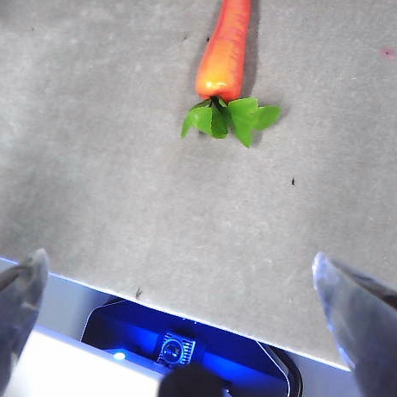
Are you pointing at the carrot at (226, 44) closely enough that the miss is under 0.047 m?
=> nope
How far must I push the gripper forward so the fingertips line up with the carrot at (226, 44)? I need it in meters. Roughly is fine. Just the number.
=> 0.24
